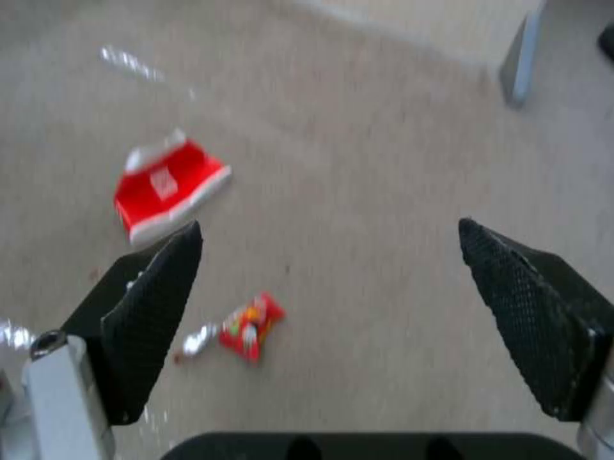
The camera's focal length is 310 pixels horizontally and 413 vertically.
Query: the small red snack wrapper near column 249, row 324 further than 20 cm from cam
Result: Yes
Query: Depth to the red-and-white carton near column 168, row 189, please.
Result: Approximately 43.5 cm
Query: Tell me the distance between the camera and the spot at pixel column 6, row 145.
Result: Approximately 46.5 cm
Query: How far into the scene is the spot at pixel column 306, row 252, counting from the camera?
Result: Approximately 43.0 cm
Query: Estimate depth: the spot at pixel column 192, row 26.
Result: Approximately 72.4 cm
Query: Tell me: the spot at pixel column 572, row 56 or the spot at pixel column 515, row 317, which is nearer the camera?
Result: The spot at pixel column 515, row 317
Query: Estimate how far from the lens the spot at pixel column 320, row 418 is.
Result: Approximately 32.4 cm
